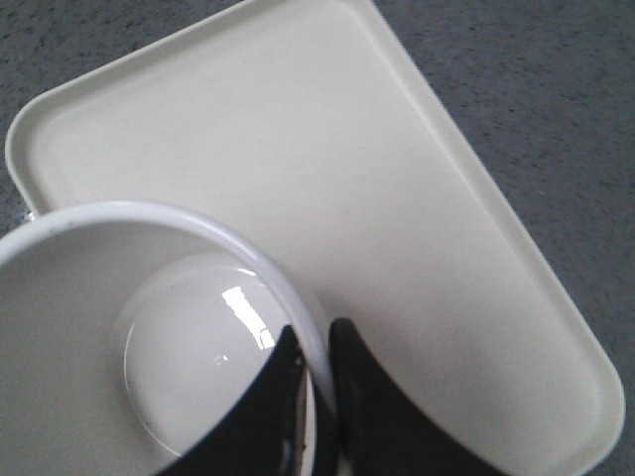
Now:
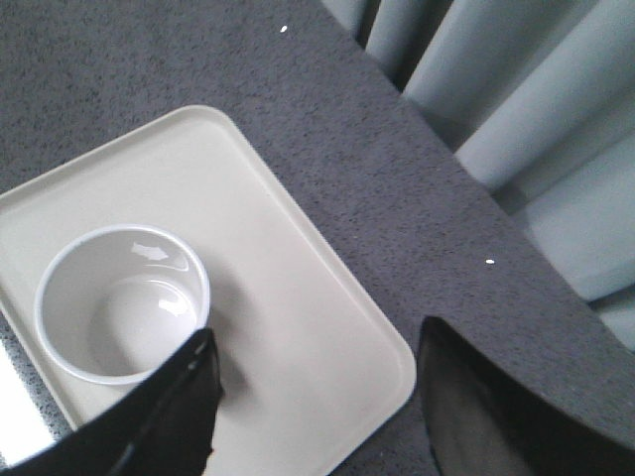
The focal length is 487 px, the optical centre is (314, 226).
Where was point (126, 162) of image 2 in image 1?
[219, 53]
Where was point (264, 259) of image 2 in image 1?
[406, 215]
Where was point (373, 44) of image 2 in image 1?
out of view
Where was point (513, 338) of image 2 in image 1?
out of view
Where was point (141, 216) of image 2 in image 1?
[238, 137]
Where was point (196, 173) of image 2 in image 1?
[316, 77]
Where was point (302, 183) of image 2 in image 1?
[465, 104]
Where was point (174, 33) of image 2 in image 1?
out of view
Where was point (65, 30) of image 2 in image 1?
out of view
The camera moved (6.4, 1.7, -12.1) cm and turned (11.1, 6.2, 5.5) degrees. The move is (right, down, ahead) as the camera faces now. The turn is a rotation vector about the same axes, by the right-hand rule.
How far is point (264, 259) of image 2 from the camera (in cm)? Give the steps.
In image 1: (406, 215)
Lens distortion: small
Without the rotation = (406, 215) rotated by (-11.1, -6.2, -5.5) degrees = (356, 303)
Parallax in x = 356 - 264 = 92 px
Pixels from centre = 356 - 314 = 42 px
Depth = (focal length * move right - pixels from centre * move ahead) / parallax = (487 * 6.4 - 42 * (-12.1)) / 92 = (3116.8 - (-508.2)) / 92 = 3625 / 92 = 39.4 cm
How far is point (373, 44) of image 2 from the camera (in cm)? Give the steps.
In image 1: out of view, so can't triangulate
Depth by eye: about 49.1 cm
